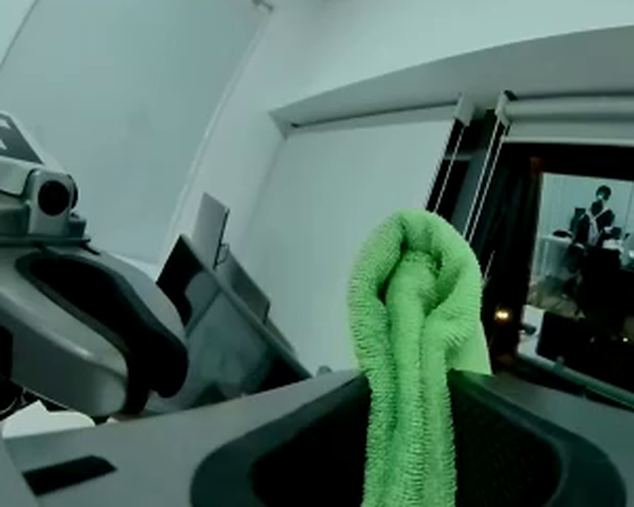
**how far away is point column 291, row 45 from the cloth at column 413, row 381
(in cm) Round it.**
213 cm

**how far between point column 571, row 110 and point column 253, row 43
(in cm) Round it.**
Roughly 177 cm in a straight line.

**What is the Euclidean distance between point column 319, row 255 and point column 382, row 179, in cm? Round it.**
Roughly 37 cm.

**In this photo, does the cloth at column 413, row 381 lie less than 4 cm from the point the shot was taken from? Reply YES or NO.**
NO.

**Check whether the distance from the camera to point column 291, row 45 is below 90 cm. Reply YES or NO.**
NO.

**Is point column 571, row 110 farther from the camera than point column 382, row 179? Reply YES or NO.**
NO.

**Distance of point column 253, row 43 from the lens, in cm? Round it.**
169 cm, roughly.

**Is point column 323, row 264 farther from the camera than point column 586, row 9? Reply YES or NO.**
YES.

